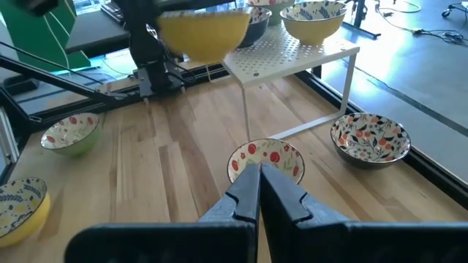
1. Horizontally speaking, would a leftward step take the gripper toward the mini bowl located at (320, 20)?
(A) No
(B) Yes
A
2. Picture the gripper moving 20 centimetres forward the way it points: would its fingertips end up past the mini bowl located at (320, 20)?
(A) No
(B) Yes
A
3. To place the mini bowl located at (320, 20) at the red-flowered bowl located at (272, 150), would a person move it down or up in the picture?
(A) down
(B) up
A
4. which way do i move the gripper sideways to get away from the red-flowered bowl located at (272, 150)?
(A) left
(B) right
A
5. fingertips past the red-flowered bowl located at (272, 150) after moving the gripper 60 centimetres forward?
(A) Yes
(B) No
A
